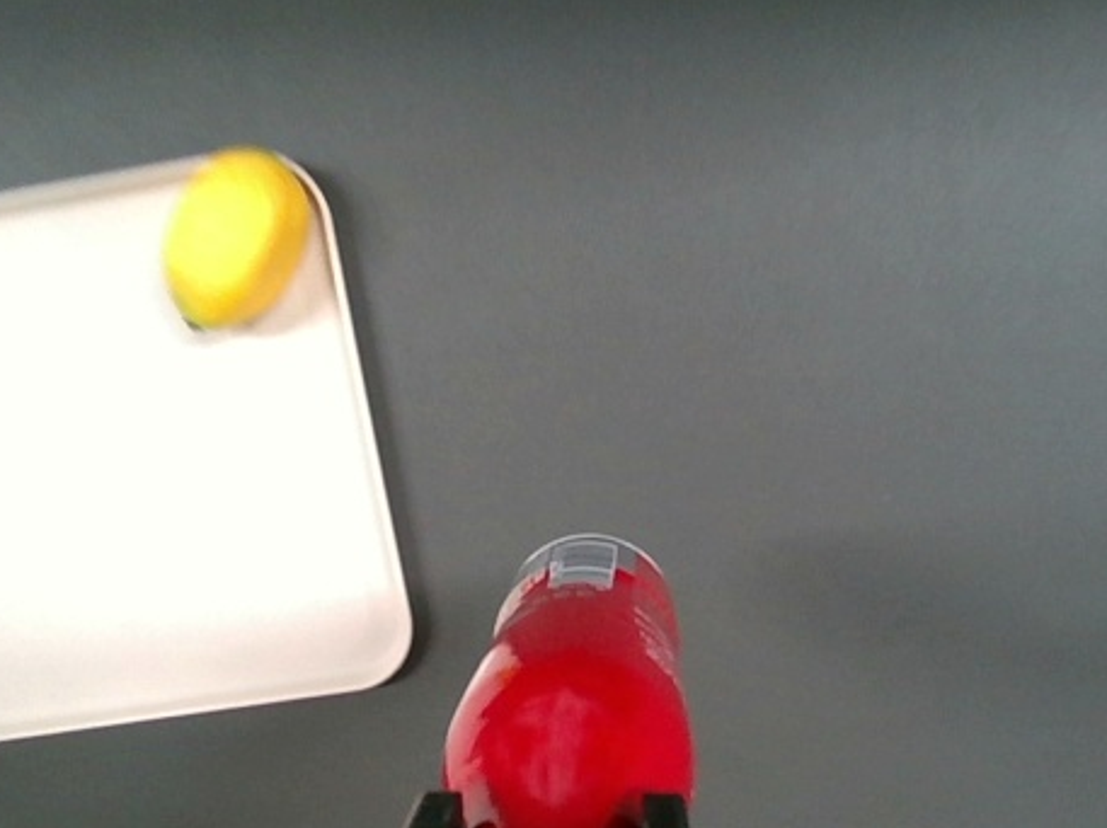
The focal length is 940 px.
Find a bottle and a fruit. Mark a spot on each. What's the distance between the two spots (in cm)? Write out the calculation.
Bottle: pixel (565, 751), depth ≈ 16.6 cm
Fruit: pixel (236, 236), depth ≈ 40.9 cm
Gap in the image plane ≈ 22.7 cm
Depth gap = 40.9 - 16.6 = 24.3 cm
Total distance = sqrt(gap in the image plane^2 + depth gap^2) = sqrt(22.7^2 + 24.3^2) = 33.3 cm
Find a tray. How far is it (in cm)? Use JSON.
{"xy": [102, 550], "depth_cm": 48.5}
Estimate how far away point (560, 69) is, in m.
0.439
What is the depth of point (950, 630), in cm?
48.4
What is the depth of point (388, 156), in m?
0.448
